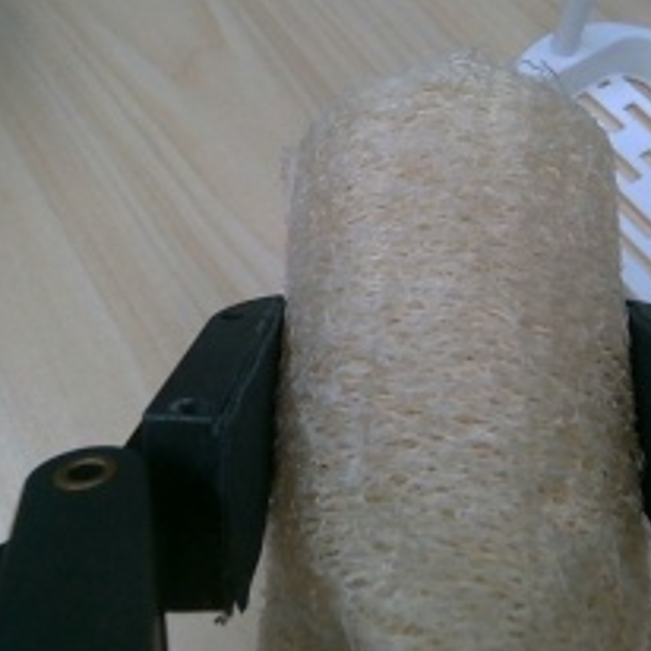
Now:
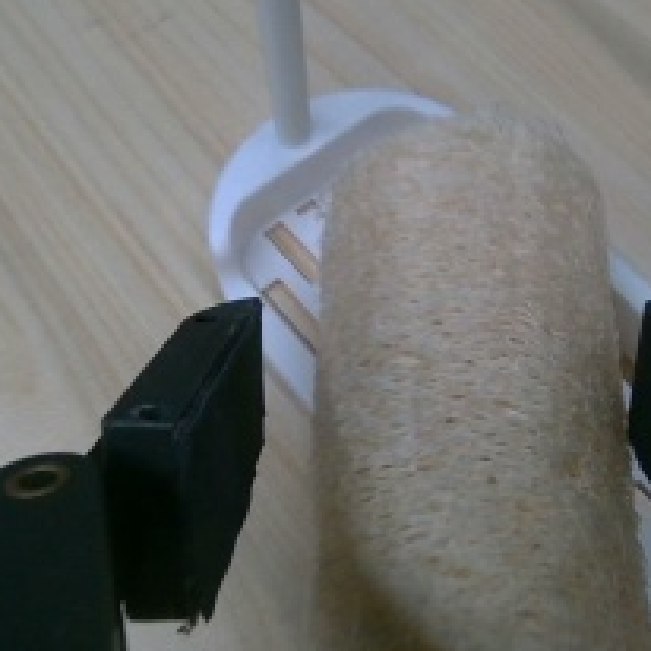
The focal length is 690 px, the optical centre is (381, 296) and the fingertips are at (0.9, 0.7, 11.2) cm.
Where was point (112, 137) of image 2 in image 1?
[406, 51]
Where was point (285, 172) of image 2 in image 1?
[560, 72]
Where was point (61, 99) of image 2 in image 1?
[366, 24]
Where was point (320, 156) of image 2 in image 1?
[582, 66]
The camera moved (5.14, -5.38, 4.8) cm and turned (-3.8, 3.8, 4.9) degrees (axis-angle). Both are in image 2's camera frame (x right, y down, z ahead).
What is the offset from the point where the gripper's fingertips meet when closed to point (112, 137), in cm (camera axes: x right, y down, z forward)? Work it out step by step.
In image 1: (406, 51)
Lens distortion: small
Corrected for the turn = (406, 51) rotated by (3.8, -3.8, -4.9) degrees = (337, -1)
Shift in x = 337 - 112 = 225 px
Pixels from centre = 337 - 381 = -44 px
Depth = (focal length · move right - pixels from centre · move ahead) / shift = (690 · 5.14 - (-44) · 4.8) / 225 = (3546.6 - (-211.2)) / 225 = 3757.8 / 225 = 16.7 cm
Right of the camera = (x - centre x) · depth / focal length = (112 - 381) · 16.7 / 690 = -6.5 cm
Down from the camera = (y - centre y) · depth / focal length = (137 - 296) · 16.7 / 690 = -3.8 cm
Offset = (right, down, depth) - fingertips = (-6.5, -3.8, 16.7) - (0.9, 0.7, 11.2) = (-7.4, -4.5, 5.5) cm
Between the fingers? no
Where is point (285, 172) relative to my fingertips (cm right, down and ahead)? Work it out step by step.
In image 1: (560, 72)
Lens distortion: small
Corrected for the turn = (560, 72) rotated by (3.8, -3.8, -4.9) degrees = (494, 11)
Shift in x = 494 - 285 = 209 px
Pixels from centre = 494 - 381 = 113 px
Depth = (focal length · move right - pixels from centre · move ahead) / shift = (690 · 5.14 - 113 · 4.8) / 209 = (3546.6 - 542.4) / 209 = 3004.2 / 209 = 14.4 cm
Right of the camera = (x - centre x) · depth / focal length = (285 - 381) · 14.4 / 690 = -2.0 cm
Down from the camera = (y - centre y) · depth / focal length = (172 - 296) · 14.4 / 690 = -2.6 cm
Offset = (right, down, depth) - fingertips = (-2.0, -2.6, 14.4) - (0.9, 0.7, 11.2) = (-2.9, -3.3, 3.2) cm
Between the fingers? no
